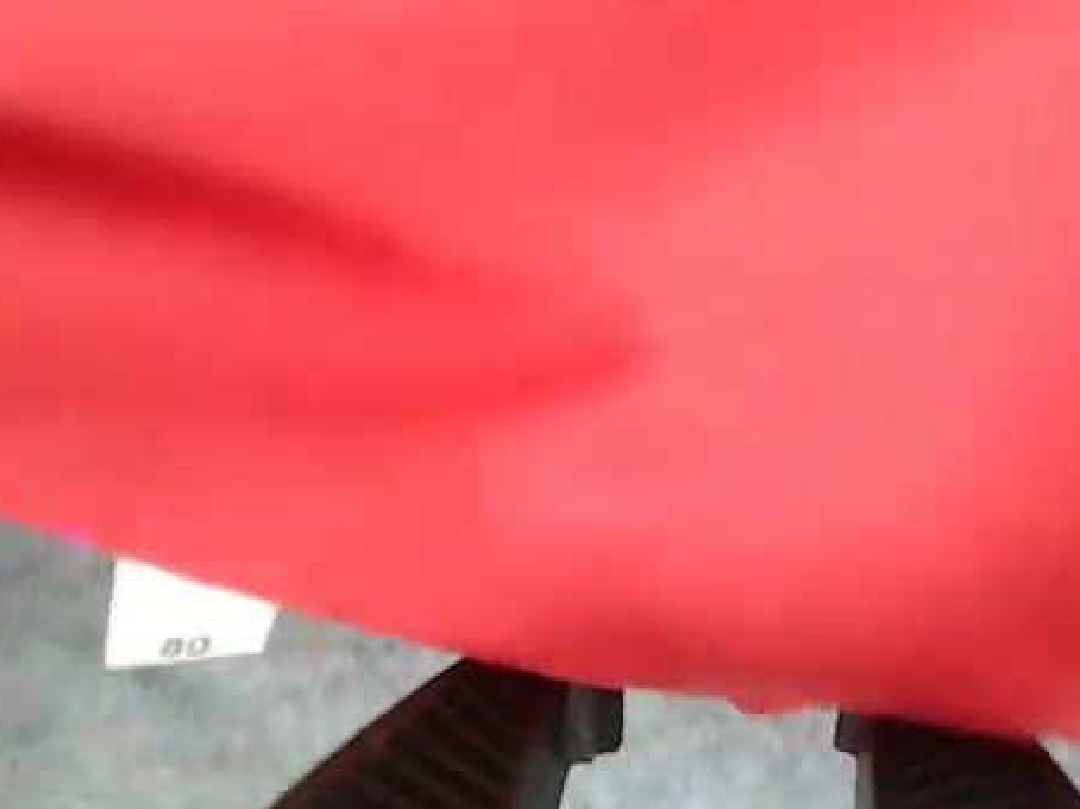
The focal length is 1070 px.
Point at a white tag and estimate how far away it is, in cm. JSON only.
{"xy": [181, 619], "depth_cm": 14.9}
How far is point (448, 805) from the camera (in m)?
0.094
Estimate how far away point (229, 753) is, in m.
0.163
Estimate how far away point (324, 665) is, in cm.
15.2
